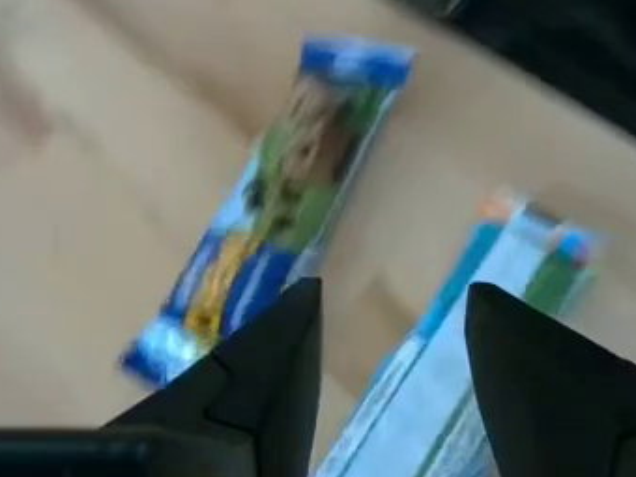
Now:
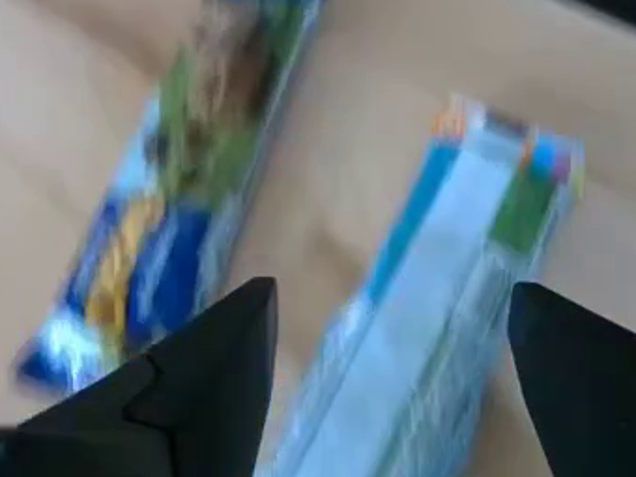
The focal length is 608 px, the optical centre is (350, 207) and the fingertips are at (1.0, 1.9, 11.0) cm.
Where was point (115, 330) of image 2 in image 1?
[209, 338]
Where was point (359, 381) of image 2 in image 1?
[406, 401]
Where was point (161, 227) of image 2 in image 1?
[254, 260]
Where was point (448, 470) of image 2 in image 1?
out of view
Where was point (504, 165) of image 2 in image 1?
[537, 248]
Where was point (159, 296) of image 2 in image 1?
[248, 315]
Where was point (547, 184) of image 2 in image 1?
[570, 268]
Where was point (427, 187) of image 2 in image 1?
[473, 259]
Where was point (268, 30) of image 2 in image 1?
[352, 113]
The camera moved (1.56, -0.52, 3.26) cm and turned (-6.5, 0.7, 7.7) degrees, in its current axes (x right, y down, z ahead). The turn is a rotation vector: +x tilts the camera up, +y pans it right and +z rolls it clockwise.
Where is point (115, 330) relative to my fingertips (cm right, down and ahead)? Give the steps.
Match in image 1: (209, 338)
Lens distortion: small
With the camera's turn undone = (209, 338) rotated by (6.5, -0.7, -7.7) degrees = (218, 285)
Shift in x = 218 - 115 = 103 px
Pixels from centre = 218 - 350 = -132 px
Depth = (focal length · move right - pixels from centre · move ahead) / shift = (608 · 1.56 - (-132) · 3.26) / 103 = (948.48 - (-430.32)) / 103 = 1378.8 / 103 = 13.4 cm
Right of the camera = (x - centre x) · depth / focal length = (115 - 350) · 13.4 / 608 = -5.2 cm
Down from the camera = (y - centre y) · depth / focal length = (330 - 207) · 13.4 / 608 = 2.7 cm
Offset = (right, down, depth) - fingertips = (-5.2, 2.7, 13.4) - (1.0, 1.9, 11.0) = (-6.2, 0.8, 2.4) cm
Is that point where the fingertips would close? no
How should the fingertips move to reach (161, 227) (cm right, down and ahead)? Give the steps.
Match in image 1: (254, 260)
Lens distortion: small
With the camera's turn undone = (254, 260) rotated by (6.5, -0.7, -7.7) degrees = (250, 204)
Shift in x = 250 - 161 = 89 px
Pixels from centre = 250 - 350 = -100 px
Depth = (focal length · move right - pixels from centre · move ahead) / shift = (608 · 1.56 - (-100) · 3.26) / 89 = (948.48 - (-326)) / 89 = 1274.48 / 89 = 14.3 cm
Right of the camera = (x - centre x) · depth / focal length = (161 - 350) · 14.3 / 608 = -4.4 cm
Down from the camera = (y - centre y) · depth / focal length = (227 - 207) · 14.3 / 608 = 0.5 cm
Offset = (right, down, depth) - fingertips = (-4.4, 0.5, 14.3) - (1.0, 1.9, 11.0) = (-5.4, -1.4, 3.3) cm
Is that point where the fingertips would close? no
